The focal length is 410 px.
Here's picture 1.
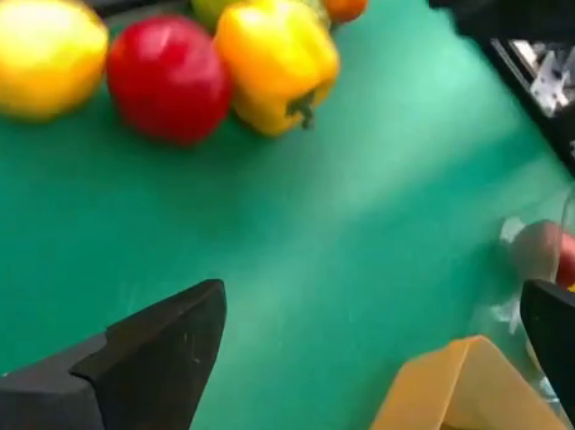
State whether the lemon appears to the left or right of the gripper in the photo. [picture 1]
left

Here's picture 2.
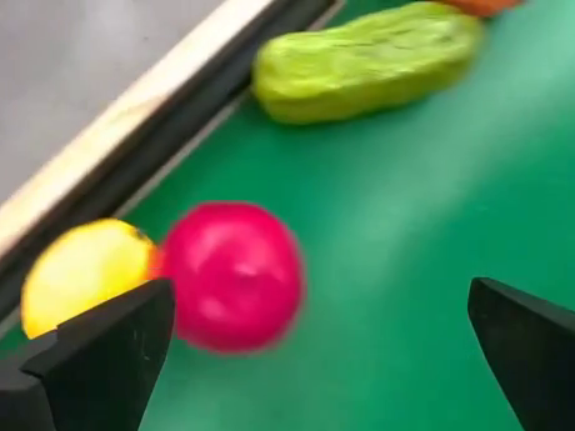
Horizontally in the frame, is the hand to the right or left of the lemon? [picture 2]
right

